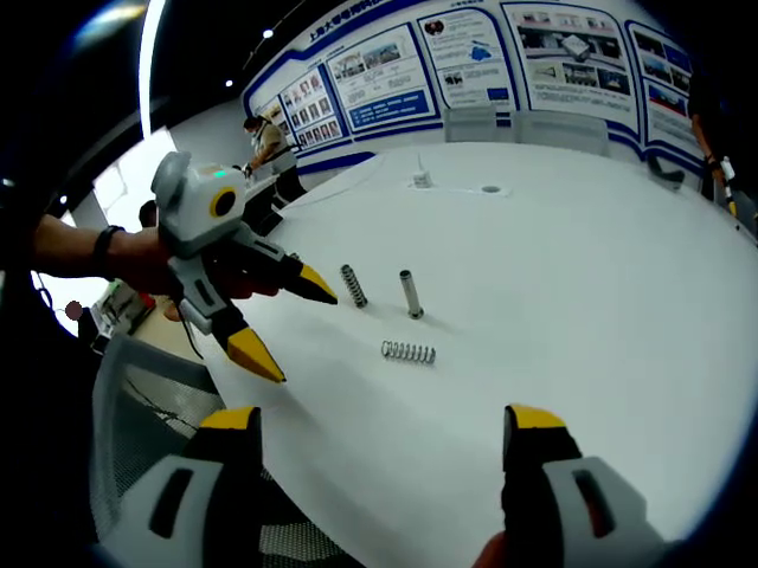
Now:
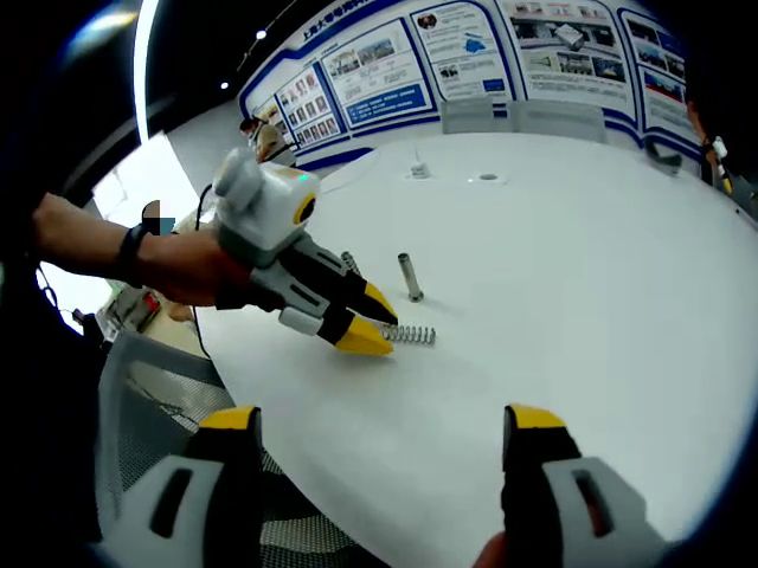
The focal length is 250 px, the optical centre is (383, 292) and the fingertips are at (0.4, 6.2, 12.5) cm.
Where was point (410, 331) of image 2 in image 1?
[410, 349]
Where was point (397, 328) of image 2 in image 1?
[397, 345]
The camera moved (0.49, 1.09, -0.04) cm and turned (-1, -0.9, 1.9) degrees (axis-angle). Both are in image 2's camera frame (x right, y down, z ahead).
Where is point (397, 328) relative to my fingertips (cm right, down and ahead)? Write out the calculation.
In image 1: (397, 345)
Lens distortion: too large to triangulate
Depth by eye ≈ 24.7 cm
Right of the camera = (x − centre x) × depth ÷ focal length = (397 − 383) × 24.7 ÷ 250 = 1.4 cm
Down from the camera = (y − centre y) × depth ÷ focal length = (328 − 292) × 24.7 ÷ 250 = 3.6 cm
Offset = (right, down, depth) − fingertips = (1.4, 3.6, 24.7) − (0.4, 6.2, 12.5) = (1.0, -2.6, 12.2) cm
Between the fingers? no
